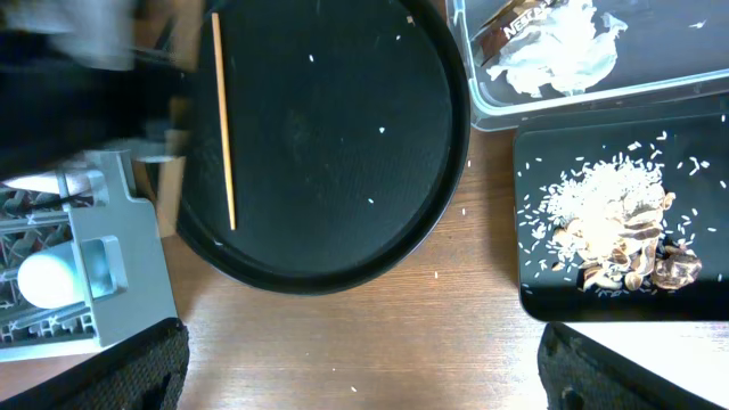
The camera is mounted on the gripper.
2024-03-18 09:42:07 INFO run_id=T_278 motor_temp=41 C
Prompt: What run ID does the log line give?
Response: The run ID is T_278.

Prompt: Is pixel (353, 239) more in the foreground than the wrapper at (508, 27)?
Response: No

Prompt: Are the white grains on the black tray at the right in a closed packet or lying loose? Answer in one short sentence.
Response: The white grains are lying loose on the tray, partly in a pile and partly scattered.

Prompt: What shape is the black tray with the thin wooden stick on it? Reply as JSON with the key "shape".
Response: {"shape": "round"}

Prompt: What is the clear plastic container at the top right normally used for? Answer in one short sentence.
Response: It is normally used for holding or storing things.

